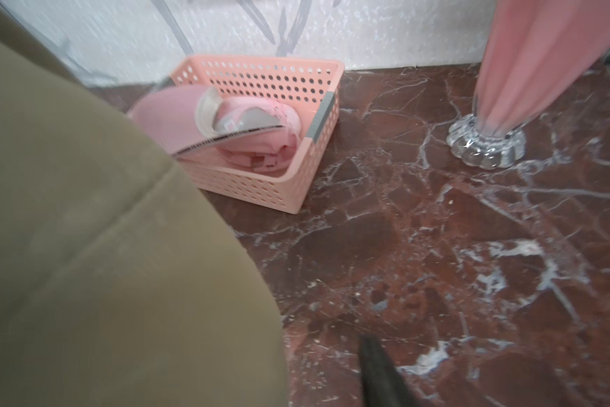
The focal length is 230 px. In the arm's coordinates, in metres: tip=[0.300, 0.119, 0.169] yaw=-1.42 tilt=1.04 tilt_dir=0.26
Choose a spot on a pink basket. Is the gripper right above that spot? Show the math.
Pink basket: pixel (298, 81)
Where the gripper would land: (345, 359)
Gap right in the image ≈ -0.049 m
Gap up in the image ≈ 0.361 m
Image right, in the arm's axes = (cos(yaw), sin(yaw)) = (cos(-1.42), sin(-1.42)) = (0.150, -0.989)
Image up, in the arm's axes = (-sin(yaw), cos(yaw)) = (0.989, 0.150)
Move = gap right × image right + gap up × image up = -0.049 × (0.150, -0.989) + 0.361 × (0.989, 0.150) = (0.350, 0.103) m
Target = tip + move = (0.300, 0.119) + (0.350, 0.103) = (0.650, 0.222) m
Length of the move = √(0.350² + 0.103²) = 0.365 m
Lined up (within 0.02 m)? 0.365 ≥ 0.02, so no
